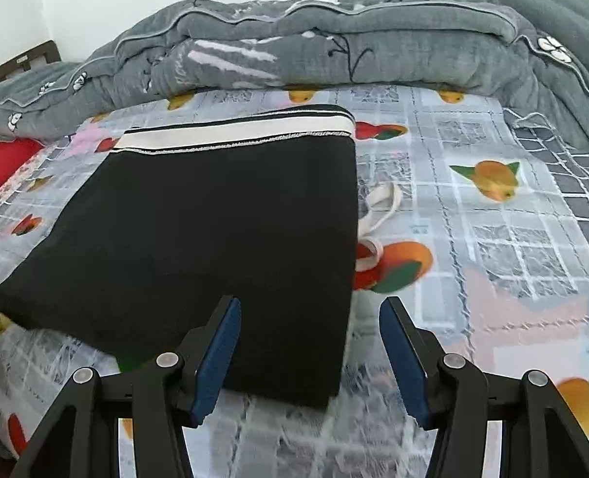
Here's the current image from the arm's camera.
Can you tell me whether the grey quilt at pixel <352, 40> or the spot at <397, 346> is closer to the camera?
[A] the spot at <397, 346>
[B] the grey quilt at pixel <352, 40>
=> A
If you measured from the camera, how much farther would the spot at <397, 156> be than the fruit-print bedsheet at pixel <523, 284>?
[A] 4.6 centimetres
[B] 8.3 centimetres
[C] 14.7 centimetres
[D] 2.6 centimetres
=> C
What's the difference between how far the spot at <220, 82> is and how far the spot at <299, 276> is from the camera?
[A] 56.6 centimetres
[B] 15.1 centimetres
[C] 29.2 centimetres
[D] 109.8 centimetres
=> C
